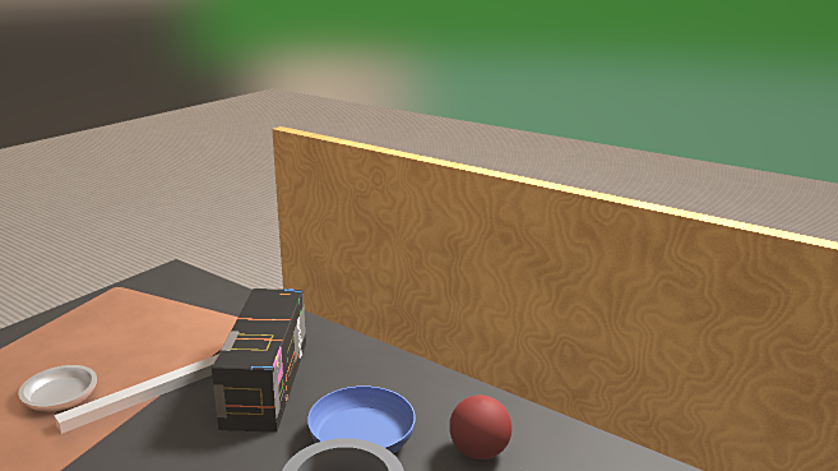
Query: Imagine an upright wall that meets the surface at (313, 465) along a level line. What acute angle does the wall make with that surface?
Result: About 1°
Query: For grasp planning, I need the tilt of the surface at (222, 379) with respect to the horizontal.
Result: About 90°
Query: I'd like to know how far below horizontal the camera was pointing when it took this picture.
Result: About 23°
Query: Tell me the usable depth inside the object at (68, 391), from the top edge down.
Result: About 1.0 cm
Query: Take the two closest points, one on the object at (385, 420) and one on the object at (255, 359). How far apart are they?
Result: About 3.3 cm
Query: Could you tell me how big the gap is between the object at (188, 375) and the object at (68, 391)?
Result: About 1.6 cm
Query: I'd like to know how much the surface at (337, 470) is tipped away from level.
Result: About 90°
